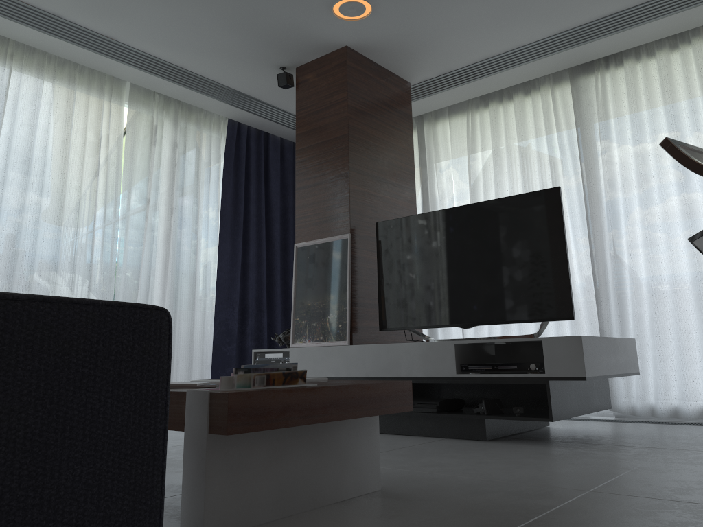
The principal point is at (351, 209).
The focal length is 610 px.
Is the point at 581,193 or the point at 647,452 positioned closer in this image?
the point at 647,452

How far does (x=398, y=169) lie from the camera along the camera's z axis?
4.47 metres

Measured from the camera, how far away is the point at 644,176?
4195 millimetres

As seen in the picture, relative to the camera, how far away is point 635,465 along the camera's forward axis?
2319mm

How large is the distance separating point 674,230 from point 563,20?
158 cm

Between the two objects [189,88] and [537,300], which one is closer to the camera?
[537,300]

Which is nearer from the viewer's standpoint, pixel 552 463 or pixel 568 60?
pixel 552 463

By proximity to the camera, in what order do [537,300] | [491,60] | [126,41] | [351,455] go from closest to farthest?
1. [351,455]
2. [537,300]
3. [126,41]
4. [491,60]

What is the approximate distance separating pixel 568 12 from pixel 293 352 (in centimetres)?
283

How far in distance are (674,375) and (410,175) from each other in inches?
87.2

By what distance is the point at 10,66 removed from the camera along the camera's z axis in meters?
4.05

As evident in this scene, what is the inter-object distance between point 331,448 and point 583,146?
346cm

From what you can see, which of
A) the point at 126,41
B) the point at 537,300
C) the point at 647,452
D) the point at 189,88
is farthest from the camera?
the point at 189,88

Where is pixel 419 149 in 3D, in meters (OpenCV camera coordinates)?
(0.62, -0.55, 5.52)

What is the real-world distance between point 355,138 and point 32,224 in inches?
87.7

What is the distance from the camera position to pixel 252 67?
4.53 m

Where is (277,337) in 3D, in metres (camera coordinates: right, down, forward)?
(-0.54, 0.94, 4.45)

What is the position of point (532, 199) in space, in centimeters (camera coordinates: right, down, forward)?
(99, -6, 331)

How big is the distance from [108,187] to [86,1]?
4.60ft

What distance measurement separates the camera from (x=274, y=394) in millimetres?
1599

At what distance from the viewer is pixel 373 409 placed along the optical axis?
1.90 meters

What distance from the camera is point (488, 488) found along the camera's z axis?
196cm

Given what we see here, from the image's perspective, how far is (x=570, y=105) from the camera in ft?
15.4
